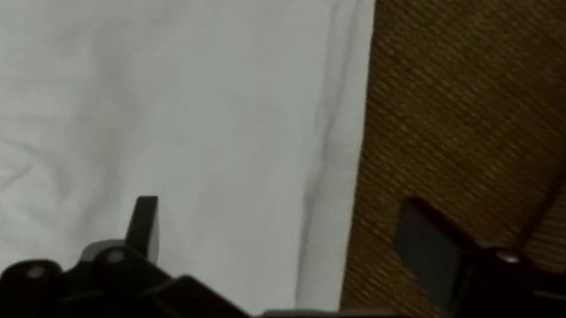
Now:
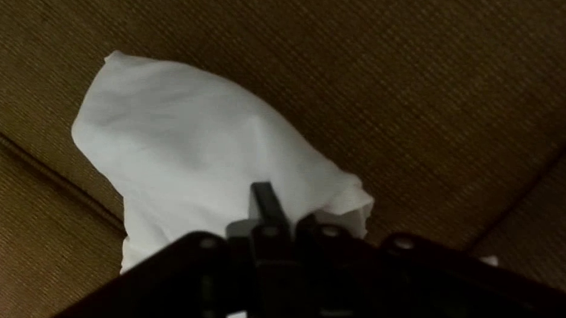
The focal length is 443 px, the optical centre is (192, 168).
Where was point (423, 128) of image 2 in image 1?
[418, 89]
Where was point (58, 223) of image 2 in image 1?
out of view
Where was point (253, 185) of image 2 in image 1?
moved
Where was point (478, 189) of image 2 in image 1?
[504, 170]
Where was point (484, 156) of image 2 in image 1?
[503, 122]
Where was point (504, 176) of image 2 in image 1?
[534, 148]
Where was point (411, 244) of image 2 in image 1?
on the gripper
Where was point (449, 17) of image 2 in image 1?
out of view
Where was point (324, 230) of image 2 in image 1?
on the gripper
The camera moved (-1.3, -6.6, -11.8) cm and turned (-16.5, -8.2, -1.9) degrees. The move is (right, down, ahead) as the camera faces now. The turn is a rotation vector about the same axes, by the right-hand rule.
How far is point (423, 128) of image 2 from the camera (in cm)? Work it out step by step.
Match in image 1: (418, 89)
Lens distortion: small
Corrected for the turn = (418, 89) rotated by (16.5, 8.2, 1.9) degrees = (541, -59)
Parallax in y = -59 − 128 = -187 px
Pixels from centre = -59 − 168 = -227 px
Depth = (focal length × move down − pixels from centre × move ahead) ÷ parallax = (443 × (-6.6) − (-227) × (-11.8)) ÷ (-187) = (-2923.8 − 2678.6) ÷ (-187) = -5602.4 ÷ (-187) = 30.0 cm
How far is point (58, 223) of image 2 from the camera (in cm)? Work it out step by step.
Match in image 1: out of view, so can't triangulate
Depth ≈ 39.6 cm
